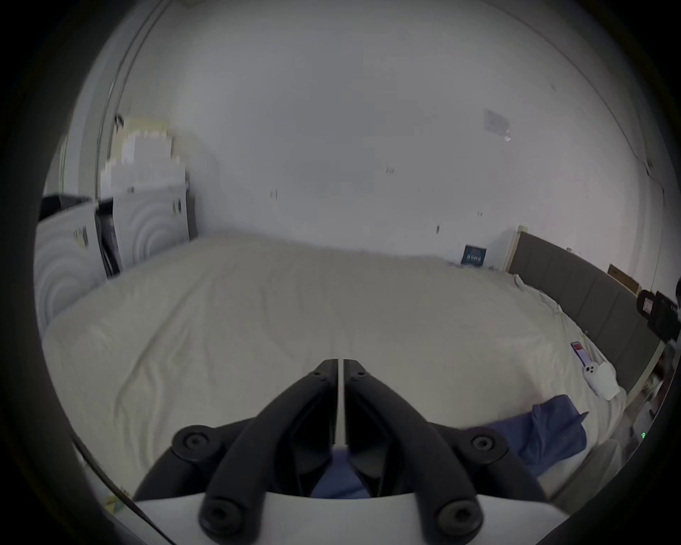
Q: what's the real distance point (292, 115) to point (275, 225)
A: 66.6 centimeters.
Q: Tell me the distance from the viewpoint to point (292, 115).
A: 87.7 centimeters.
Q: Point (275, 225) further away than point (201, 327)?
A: Yep.
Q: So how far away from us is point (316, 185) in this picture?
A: 103.6 centimeters.
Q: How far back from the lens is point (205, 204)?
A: 110.7 centimeters.
